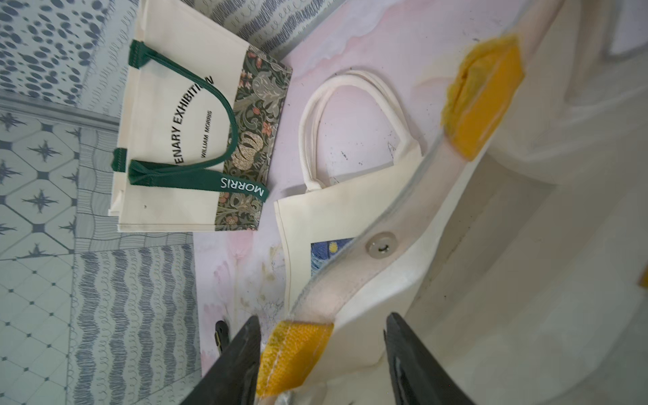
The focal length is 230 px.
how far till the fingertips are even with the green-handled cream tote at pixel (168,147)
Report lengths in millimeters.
315 mm
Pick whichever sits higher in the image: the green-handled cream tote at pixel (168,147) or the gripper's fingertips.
the green-handled cream tote at pixel (168,147)
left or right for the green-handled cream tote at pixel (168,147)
left
